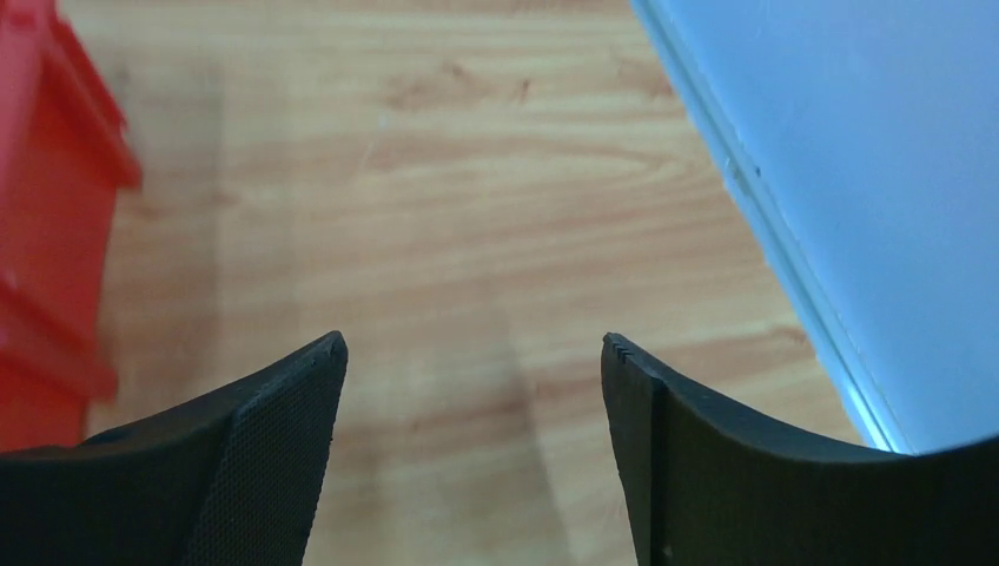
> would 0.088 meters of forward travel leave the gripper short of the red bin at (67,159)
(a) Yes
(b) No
(b)
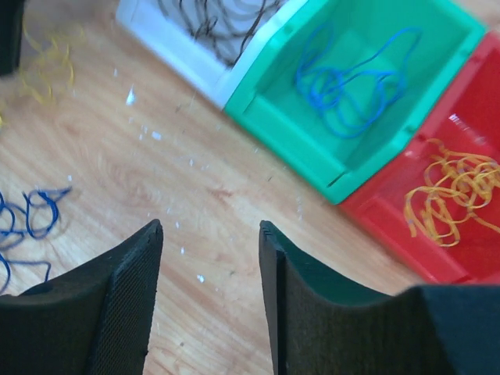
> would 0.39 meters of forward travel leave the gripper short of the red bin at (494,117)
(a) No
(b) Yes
(a)
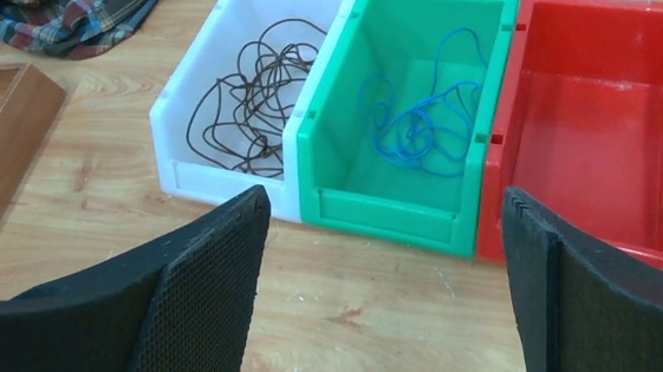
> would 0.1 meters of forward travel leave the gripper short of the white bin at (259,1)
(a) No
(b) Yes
(b)
